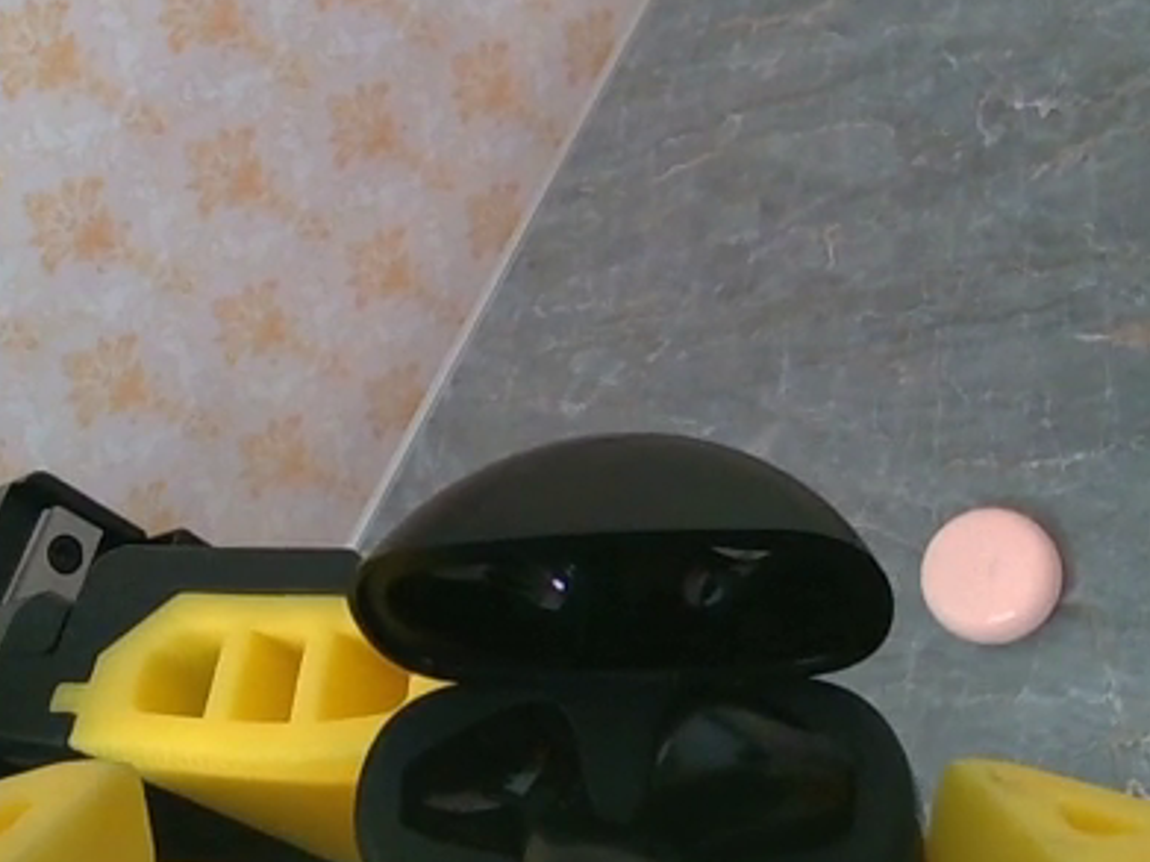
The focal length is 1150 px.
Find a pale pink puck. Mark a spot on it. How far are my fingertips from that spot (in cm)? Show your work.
Where the fingertips would meet: pixel (536, 811), depth ≈ 9.3 cm
Pale pink puck: pixel (995, 566), depth ≈ 40.8 cm
Ahead = object depth - fingertip depth = 40.8 - 9.3 = 31.5 cm
Right of the fingertips ≈ 16.5 cm
Down from the fingertips ≈ 3.2 cm
Straight-line distance = √(ahead² + right² + down²) = √(31.5² + 16.5² + 3.2²) = 35.7 cm
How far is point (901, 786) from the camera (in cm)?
9.2
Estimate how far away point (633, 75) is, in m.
0.717
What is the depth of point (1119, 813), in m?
0.079
